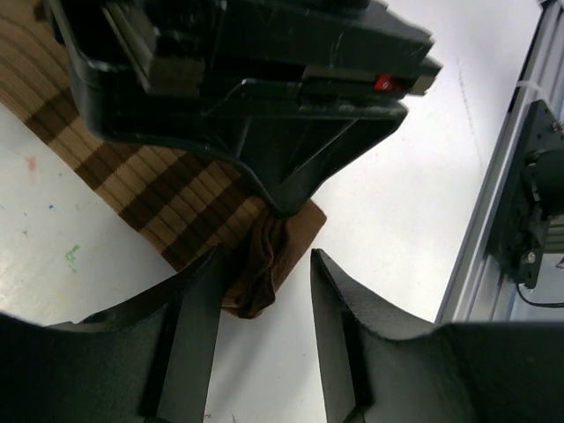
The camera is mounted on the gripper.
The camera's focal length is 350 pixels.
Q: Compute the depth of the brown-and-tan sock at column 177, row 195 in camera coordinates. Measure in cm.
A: 16 centimetres, roughly.
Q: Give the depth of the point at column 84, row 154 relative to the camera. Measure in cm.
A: About 14 centimetres.
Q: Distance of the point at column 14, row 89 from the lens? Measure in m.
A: It's 0.13 metres away.
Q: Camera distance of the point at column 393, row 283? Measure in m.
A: Around 0.23 metres.
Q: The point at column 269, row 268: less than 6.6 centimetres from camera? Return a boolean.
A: false
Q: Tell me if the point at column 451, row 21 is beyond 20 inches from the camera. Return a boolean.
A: false
